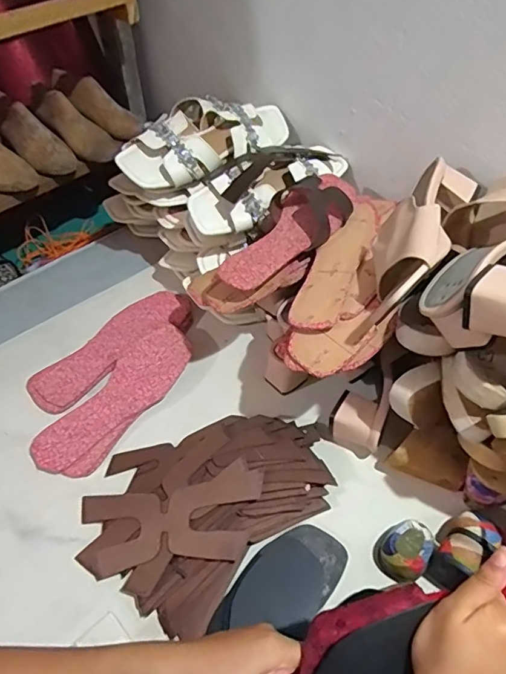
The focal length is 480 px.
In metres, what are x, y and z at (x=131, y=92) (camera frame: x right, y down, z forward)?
(-0.243, -0.493, 0.989)

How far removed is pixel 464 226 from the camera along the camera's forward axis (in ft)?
1.834

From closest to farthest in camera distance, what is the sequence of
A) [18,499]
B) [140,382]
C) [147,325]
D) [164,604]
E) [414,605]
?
[414,605]
[164,604]
[18,499]
[140,382]
[147,325]

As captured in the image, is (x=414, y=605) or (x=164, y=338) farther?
(x=164, y=338)

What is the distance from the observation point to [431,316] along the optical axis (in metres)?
0.446

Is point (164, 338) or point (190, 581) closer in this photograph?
point (190, 581)

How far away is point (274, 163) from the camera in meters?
0.675

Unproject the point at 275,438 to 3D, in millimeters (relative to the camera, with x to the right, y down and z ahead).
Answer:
(28, 122, 576)

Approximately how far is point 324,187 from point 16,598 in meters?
0.588

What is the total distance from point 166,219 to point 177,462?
0.368 m

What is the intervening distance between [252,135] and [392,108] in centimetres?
20.3

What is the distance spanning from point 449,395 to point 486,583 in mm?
217

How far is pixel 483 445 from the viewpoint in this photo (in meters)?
0.477

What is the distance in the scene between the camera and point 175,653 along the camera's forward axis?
0.333 metres

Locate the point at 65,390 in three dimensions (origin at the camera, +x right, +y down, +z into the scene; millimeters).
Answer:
(-251, 72, 661)

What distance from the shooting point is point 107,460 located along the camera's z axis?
60.7 centimetres

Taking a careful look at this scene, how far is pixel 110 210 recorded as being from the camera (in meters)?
0.846

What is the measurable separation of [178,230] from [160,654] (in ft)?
1.850

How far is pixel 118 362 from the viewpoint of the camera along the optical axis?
67.9 cm

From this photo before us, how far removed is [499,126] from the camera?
1.801 ft

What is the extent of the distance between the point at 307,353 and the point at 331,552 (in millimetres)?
227

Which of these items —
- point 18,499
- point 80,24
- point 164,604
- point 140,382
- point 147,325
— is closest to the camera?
point 164,604
